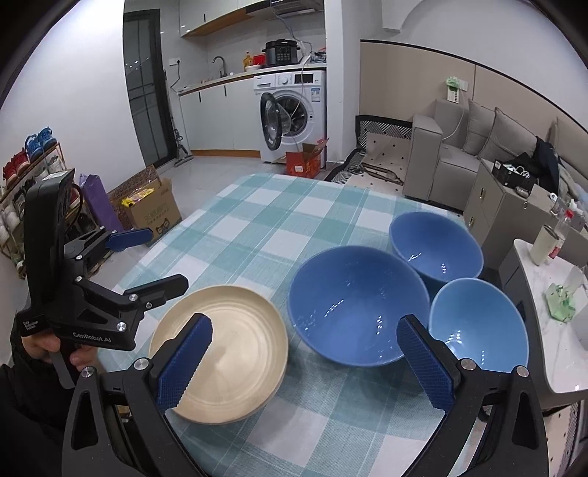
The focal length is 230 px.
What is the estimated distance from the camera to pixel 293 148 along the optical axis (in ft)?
5.676

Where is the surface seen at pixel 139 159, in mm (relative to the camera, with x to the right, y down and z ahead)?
(-1319, -762, 1323)

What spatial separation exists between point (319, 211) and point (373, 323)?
0.312 metres

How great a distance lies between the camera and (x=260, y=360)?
26.8 cm

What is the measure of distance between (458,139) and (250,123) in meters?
1.877

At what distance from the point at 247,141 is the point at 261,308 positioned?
7.005 feet

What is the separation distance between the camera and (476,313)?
24.6 centimetres

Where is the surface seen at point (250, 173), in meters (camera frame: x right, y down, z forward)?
(-0.468, -0.706, 1.833)

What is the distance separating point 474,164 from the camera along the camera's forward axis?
1.122m

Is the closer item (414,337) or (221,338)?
(414,337)

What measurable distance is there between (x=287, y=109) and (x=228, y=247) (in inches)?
61.62

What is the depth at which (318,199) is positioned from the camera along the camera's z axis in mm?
565

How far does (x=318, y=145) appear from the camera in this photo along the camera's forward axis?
1429 mm

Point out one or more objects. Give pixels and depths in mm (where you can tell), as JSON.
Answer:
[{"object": "cream plate", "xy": [228, 352], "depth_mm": 277}, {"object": "white side table", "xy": [554, 347]}]

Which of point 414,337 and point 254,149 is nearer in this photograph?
point 414,337

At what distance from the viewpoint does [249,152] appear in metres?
2.084

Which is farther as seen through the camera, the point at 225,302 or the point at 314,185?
the point at 314,185

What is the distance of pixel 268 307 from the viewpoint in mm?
299
